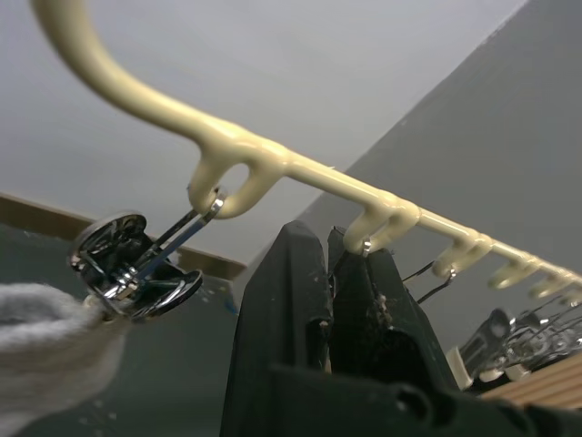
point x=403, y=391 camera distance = 0.052 m
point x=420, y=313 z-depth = 0.070 m
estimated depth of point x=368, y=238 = 0.082 m
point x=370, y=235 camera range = 0.082 m
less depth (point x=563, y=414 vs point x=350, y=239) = point x=563, y=414
